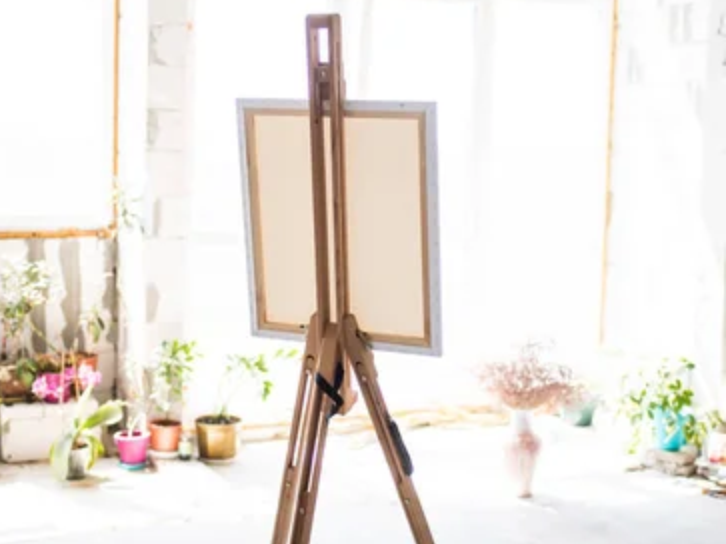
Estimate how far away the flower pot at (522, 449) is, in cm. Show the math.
Endpoints: (528, 412), (519, 498)
Physical span ≈ 37.1 cm
Span in the image = √((528 − 519)² + (498 − 412)²) = 86 px
Focal length ≈ 1210 px
Distance = focal length × physical span / span in the image = 1210 × 37.1 / 86 = 522.0 cm
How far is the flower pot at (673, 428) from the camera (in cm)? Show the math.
Endpoints: (667, 410), (667, 452)
Physical span ≈ 19.9 cm
Span in the image = 452 − 410 = 42 px
Distance = focal length × physical span / span in the image = 1210 × 19.9 / 42 = 573.3 cm
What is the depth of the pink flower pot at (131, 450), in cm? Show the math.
Endpoints: (132, 432), (132, 469)
Physical span ≈ 17.2 cm
Span in the image = 469 − 432 = 37 px
Distance = focal length × physical span / span in the image = 1210 × 17.2 / 37 = 562.5 cm
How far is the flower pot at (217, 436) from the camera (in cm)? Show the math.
Endpoints: (217, 416), (217, 462)
Physical span ≈ 21.7 cm
Span in the image = 462 − 416 = 46 px
Distance = focal length × physical span / span in the image = 1210 × 21.7 / 46 = 570.8 cm
